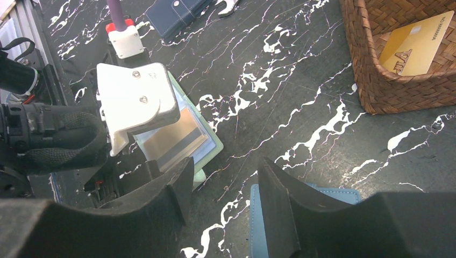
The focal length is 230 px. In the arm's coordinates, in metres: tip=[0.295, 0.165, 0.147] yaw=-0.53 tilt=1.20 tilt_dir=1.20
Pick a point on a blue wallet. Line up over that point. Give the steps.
Blue wallet: at (347, 195)
Where the gripper would land: (267, 179)
Error right in the image ≈ 0.078 m
Error up in the image ≈ -0.020 m
Image right, in the arm's axes = (cos(yaw), sin(yaw)) = (cos(-0.53), sin(-0.53)) = (0.863, -0.506)
Image up, in the arm's axes = (-sin(yaw), cos(yaw)) = (0.506, 0.863)
Move = error right * image right + error up * image up = 0.078 * (0.863, -0.506) + (-0.020) * (0.506, 0.863) = (0.057, -0.057) m
Goal = tip + move = (0.295, 0.165) + (0.057, -0.057) = (0.352, 0.108) m
Length of the move = sqrt(0.057^2 + (-0.057)^2) = 0.081 m
Lined up to begin with (within 0.02 m)? 0.081 >= 0.02, so no
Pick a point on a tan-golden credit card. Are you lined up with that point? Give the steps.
Tan-golden credit card: at (409, 52)
Where the gripper would land: (267, 179)
Error right in the image ≈ 0.150 m
Error up in the image ≈ 0.110 m
Image right, in the arm's axes = (cos(yaw), sin(yaw)) = (cos(-0.53), sin(-0.53)) = (0.863, -0.506)
Image up, in the arm's axes = (-sin(yaw), cos(yaw)) = (0.506, 0.863)
Move = error right * image right + error up * image up = 0.150 * (0.863, -0.506) + 0.110 * (0.506, 0.863) = (0.185, 0.019) m
Goal = tip + move = (0.295, 0.165) + (0.185, 0.019) = (0.480, 0.184) m
Length of the move = sqrt(0.185^2 + 0.019^2) = 0.186 m
Lined up (within 0.02 m)? 0.186 >= 0.02, so no
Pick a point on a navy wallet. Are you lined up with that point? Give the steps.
Navy wallet: at (171, 14)
Where the gripper would land: (267, 179)
Error right in the image ≈ -0.132 m
Error up in the image ≈ 0.257 m
Image right, in the arm's axes = (cos(yaw), sin(yaw)) = (cos(-0.53), sin(-0.53)) = (0.863, -0.506)
Image up, in the arm's axes = (-sin(yaw), cos(yaw)) = (0.506, 0.863)
Move = error right * image right + error up * image up = -0.132 * (0.863, -0.506) + 0.257 * (0.506, 0.863) = (0.016, 0.289) m
Goal = tip + move = (0.295, 0.165) + (0.016, 0.289) = (0.311, 0.454) m
Length of the move = sqrt(0.016^2 + 0.289^2) = 0.289 m
Lined up (within 0.02 m)? 0.289 >= 0.02, so no
